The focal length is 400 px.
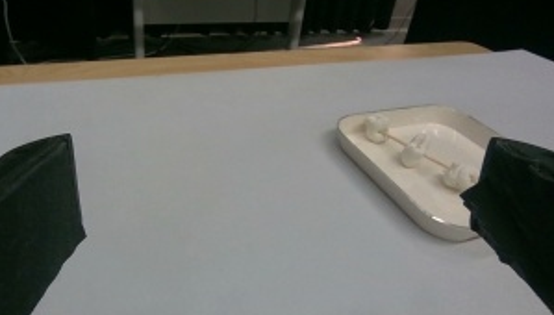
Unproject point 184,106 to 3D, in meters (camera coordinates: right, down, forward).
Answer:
(-0.091, -0.050, 0.387)

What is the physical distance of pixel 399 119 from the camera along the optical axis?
0.402 m

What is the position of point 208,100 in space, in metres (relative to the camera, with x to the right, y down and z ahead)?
(-0.070, -0.058, 0.403)

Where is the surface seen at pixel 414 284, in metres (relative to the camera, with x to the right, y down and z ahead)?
(0.081, 0.076, 0.253)

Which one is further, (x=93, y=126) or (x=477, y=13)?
(x=477, y=13)

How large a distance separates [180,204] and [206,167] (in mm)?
47

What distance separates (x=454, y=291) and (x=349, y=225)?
2.85 inches

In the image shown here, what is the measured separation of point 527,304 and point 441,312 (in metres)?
0.056

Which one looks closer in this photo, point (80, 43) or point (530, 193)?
point (530, 193)

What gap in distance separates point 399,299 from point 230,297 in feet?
0.318

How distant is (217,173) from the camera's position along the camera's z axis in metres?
0.311

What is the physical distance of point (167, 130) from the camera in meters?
0.348

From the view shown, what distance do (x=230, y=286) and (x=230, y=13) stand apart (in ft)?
5.784

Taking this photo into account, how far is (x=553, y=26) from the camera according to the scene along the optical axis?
1.028 m

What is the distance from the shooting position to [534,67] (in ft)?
2.012

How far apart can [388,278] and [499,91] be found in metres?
0.374

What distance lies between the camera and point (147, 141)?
0.330 metres

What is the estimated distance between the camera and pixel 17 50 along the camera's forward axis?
156.2 cm

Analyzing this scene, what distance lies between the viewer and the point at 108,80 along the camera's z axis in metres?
0.411

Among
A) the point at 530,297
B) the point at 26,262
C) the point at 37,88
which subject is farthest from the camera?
the point at 37,88

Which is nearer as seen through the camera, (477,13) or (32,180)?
(32,180)

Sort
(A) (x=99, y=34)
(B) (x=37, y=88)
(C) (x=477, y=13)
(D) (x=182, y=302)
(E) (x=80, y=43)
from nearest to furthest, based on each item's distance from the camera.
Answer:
(D) (x=182, y=302)
(B) (x=37, y=88)
(C) (x=477, y=13)
(E) (x=80, y=43)
(A) (x=99, y=34)

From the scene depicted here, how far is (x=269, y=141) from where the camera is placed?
0.357 meters
